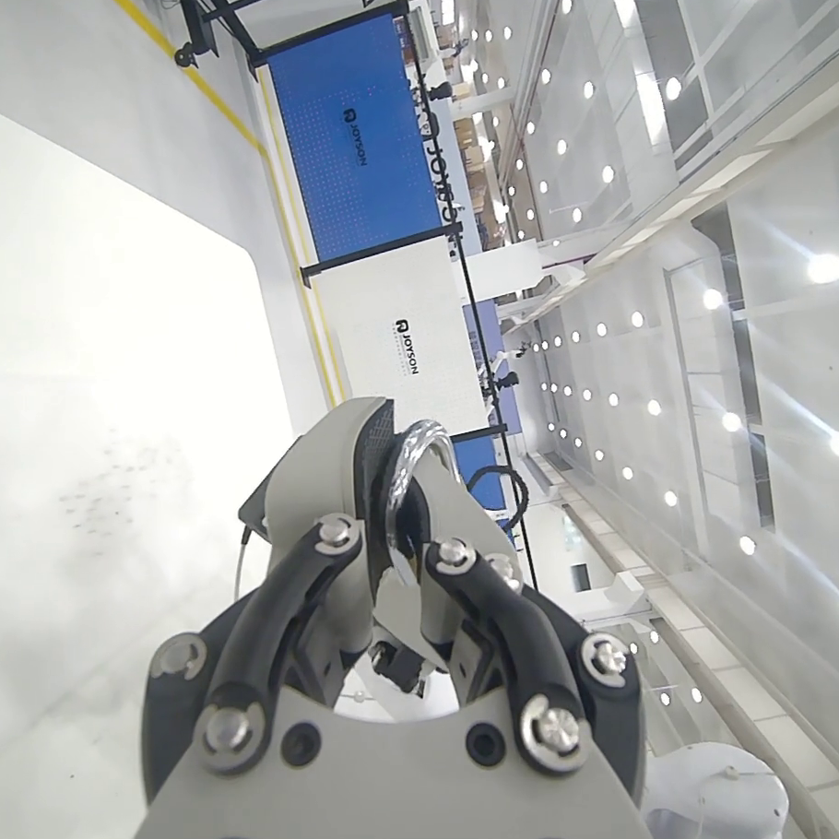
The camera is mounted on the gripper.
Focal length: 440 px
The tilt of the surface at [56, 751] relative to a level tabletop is 0°.
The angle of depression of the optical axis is 6°.
